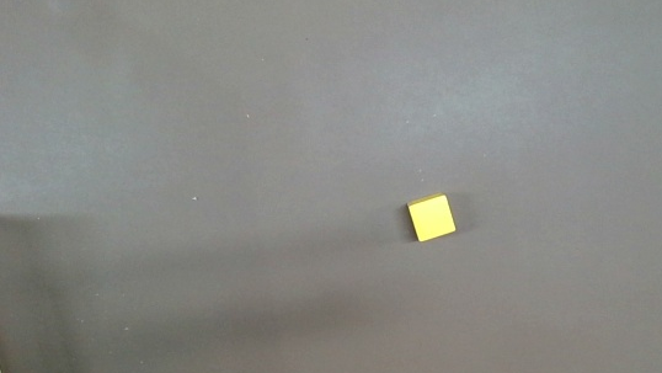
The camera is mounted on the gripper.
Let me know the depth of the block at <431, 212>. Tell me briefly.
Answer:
About 620mm from the camera.
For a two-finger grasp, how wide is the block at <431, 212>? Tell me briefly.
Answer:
Around 49mm across.
